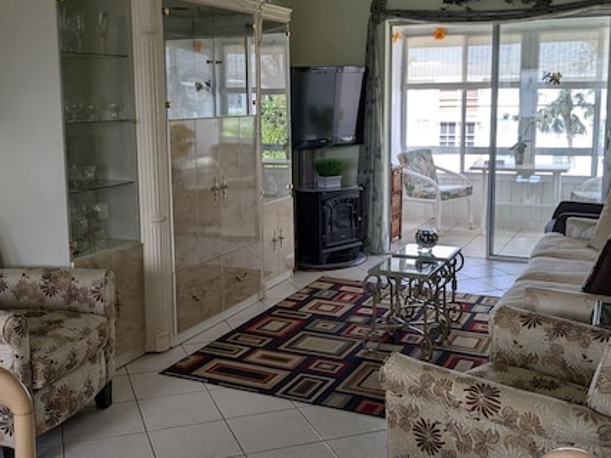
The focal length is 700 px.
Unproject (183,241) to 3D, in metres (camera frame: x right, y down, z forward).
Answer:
(-0.76, 0.07, 4.38)

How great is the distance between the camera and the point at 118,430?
10.9 feet

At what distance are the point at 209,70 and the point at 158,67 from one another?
651 millimetres

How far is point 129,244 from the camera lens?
13.4ft

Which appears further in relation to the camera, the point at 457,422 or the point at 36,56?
the point at 36,56

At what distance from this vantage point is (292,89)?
5.96 metres

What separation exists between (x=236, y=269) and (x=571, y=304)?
250 centimetres

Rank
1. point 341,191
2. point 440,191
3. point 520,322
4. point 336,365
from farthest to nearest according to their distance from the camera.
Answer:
point 440,191 → point 341,191 → point 336,365 → point 520,322

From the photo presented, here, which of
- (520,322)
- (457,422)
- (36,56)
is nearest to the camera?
(457,422)

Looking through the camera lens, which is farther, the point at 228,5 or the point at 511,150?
the point at 511,150

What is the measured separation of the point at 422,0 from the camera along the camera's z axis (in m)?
6.18

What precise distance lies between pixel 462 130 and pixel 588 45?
8.30ft

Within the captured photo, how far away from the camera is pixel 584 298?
10.3ft

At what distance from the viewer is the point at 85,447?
10.4 ft

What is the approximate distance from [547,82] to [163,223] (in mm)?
3786

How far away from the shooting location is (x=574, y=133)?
20.1 ft

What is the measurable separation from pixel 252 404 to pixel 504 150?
12.7 ft

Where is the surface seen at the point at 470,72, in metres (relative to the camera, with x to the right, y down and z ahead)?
(1.92, -1.83, 8.15)

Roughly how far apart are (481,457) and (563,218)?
11.8 feet

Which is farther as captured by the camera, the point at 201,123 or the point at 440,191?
the point at 440,191

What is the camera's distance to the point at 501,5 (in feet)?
19.5

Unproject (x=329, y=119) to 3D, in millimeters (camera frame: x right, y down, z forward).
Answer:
(217, -978, 6233)

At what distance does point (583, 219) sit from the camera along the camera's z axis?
5.14 meters
